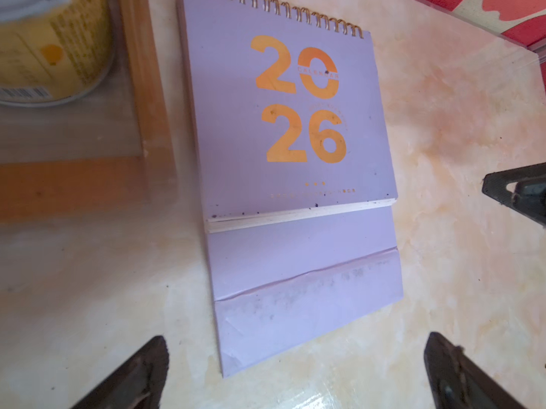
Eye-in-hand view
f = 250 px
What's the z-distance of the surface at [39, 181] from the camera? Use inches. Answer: 4.0
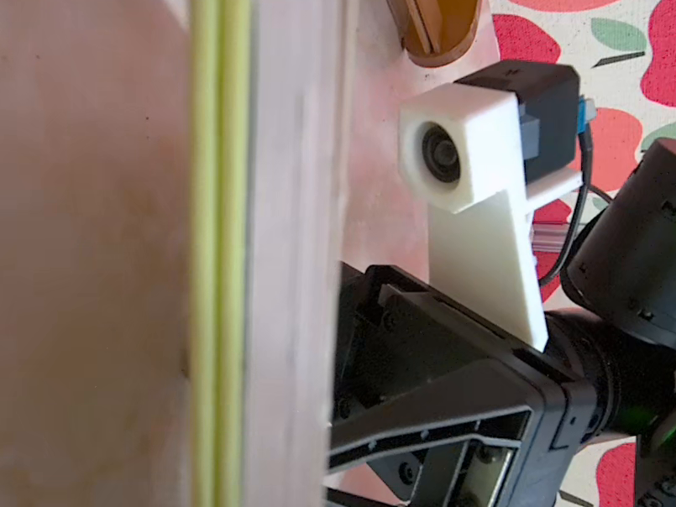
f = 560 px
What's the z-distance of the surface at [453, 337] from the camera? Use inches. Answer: 7.9
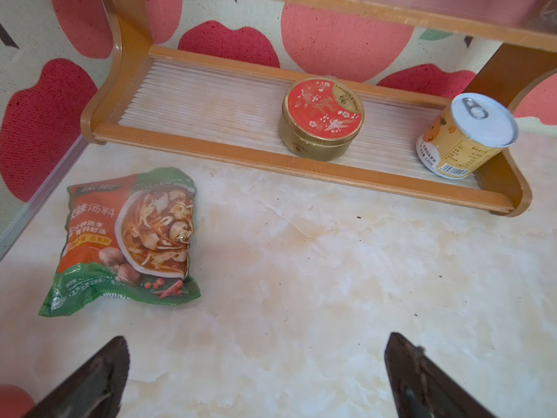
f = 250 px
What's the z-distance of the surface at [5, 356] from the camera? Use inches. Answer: 6.9
